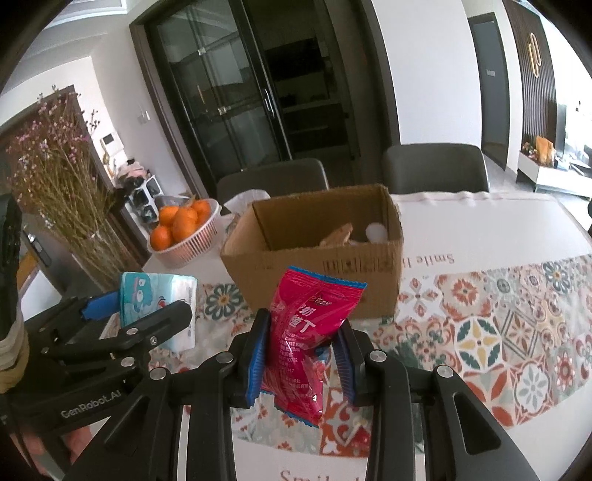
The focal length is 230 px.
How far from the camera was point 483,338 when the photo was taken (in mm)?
243

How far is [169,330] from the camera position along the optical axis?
0.110 metres

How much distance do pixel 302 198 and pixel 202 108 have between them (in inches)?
58.73

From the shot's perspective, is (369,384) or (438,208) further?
(438,208)

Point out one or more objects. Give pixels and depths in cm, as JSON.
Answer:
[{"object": "teal tissue pack", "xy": [159, 296], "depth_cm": 12.7}, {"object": "red snack bag", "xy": [303, 340], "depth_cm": 10.0}]

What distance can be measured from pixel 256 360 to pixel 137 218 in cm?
214.7

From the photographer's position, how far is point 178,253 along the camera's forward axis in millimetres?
540

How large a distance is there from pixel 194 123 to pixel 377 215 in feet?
5.356

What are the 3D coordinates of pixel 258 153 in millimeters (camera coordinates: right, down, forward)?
(-290, -721, 1500)

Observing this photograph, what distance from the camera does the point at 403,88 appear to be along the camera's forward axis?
922mm

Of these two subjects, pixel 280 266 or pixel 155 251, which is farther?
pixel 155 251

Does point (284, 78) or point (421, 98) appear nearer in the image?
point (421, 98)

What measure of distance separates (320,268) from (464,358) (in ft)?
0.820

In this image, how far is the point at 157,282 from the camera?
130 mm

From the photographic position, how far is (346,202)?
0.359m

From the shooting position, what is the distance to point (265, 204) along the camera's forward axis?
15.27 inches

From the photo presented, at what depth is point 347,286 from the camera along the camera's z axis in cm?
11.0

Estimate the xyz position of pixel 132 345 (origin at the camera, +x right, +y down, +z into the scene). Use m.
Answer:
(-0.081, 0.044, 0.082)
